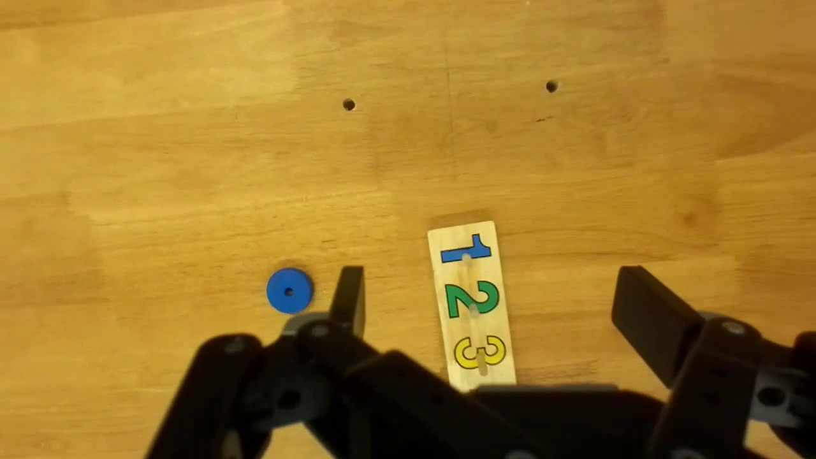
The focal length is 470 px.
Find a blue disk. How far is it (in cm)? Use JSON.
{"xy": [290, 287], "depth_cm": 38.9}
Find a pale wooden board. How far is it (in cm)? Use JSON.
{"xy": [474, 332], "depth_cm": 37.8}
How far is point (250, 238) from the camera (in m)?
0.392
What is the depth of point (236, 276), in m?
0.396
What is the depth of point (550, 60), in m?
0.359
